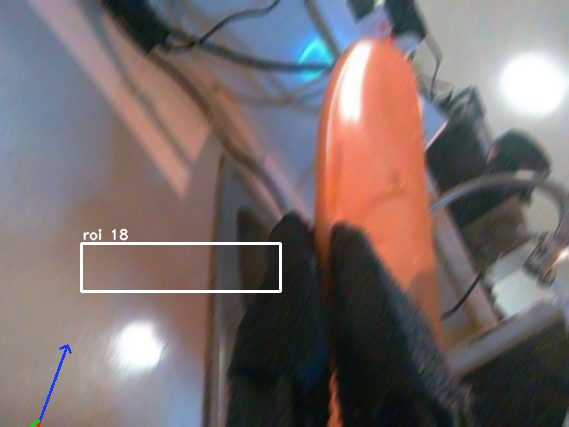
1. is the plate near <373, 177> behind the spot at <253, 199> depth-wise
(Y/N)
N
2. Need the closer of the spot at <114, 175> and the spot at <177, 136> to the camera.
spot at <114, 175>
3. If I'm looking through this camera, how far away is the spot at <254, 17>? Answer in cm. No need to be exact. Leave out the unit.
44
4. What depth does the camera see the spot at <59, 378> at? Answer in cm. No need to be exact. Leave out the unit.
10
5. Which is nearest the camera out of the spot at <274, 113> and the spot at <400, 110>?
spot at <400, 110>
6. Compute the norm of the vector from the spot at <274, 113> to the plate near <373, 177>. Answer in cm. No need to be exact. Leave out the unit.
37
